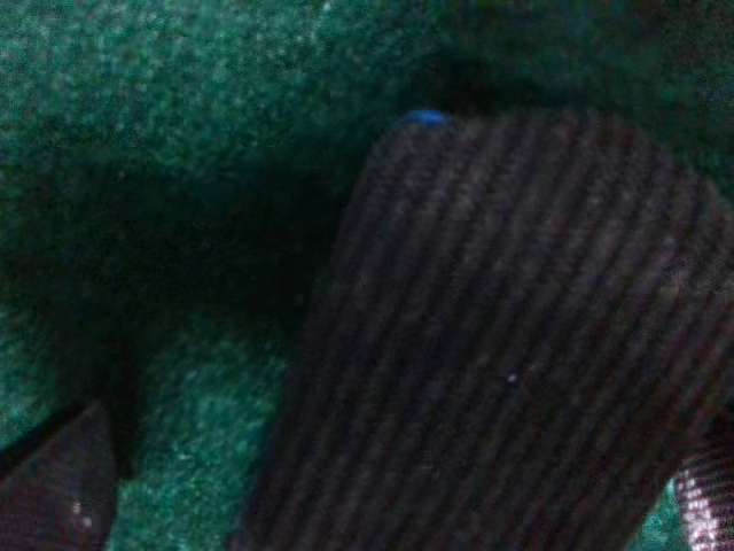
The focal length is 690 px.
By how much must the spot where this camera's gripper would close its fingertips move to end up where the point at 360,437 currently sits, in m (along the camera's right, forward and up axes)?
(-0.005, -0.038, 0.011)

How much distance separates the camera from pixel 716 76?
0.287 ft

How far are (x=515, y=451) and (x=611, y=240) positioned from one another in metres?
0.028

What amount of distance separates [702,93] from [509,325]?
40 mm

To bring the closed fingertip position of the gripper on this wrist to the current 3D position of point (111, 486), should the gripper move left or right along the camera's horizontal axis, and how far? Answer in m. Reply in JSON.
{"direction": "left", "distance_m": 0.041}

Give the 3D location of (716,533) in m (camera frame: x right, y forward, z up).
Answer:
(0.040, 0.081, -0.029)

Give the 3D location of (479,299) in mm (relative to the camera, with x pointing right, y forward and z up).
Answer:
(12, 78, -2)

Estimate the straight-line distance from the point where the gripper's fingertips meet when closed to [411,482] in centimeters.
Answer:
3.7

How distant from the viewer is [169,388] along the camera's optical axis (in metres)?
0.112

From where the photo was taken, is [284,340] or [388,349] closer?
[388,349]

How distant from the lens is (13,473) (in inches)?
3.33

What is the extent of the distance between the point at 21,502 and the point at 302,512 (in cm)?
3.4

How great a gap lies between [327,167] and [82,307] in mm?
45

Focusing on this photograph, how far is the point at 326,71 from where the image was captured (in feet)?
0.303

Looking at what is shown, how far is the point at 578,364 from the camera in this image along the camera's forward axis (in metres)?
0.080

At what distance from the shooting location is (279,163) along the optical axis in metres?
0.097

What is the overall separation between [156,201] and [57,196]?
1.5 cm

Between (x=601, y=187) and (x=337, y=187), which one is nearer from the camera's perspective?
(x=601, y=187)

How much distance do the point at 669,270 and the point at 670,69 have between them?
1.08 inches

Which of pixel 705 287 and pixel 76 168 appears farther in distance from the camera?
pixel 76 168

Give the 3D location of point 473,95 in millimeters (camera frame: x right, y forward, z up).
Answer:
(13, 91, 24)

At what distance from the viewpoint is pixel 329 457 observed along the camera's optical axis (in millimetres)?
87

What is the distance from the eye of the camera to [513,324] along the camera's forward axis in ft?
0.259

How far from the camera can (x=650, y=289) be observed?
0.078m
